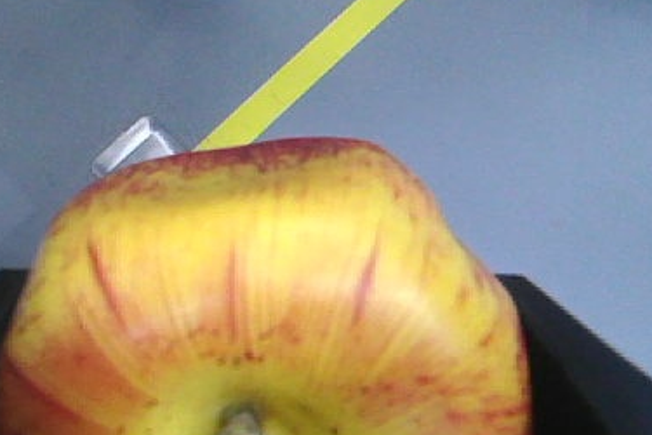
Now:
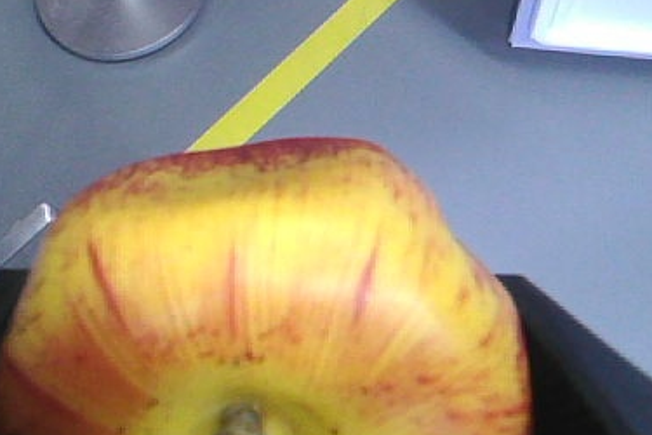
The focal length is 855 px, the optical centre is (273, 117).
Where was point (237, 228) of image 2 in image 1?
moved
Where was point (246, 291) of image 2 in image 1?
moved
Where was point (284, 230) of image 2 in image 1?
moved
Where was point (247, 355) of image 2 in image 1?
moved
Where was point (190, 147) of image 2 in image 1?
[285, 63]
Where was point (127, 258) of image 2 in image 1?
moved
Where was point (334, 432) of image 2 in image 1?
moved
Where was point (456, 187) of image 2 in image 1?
[550, 99]
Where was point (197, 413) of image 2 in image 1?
moved
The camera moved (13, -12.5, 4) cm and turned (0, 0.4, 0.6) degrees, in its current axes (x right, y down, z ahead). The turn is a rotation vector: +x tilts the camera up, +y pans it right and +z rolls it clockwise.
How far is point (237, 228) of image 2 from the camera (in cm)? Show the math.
Match in image 1: it moved, so can't triangulate
Depth by eye ~ 9.3 cm
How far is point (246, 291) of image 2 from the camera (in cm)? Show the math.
Match in image 1: it moved, so can't triangulate
Depth by eye ~ 9.0 cm
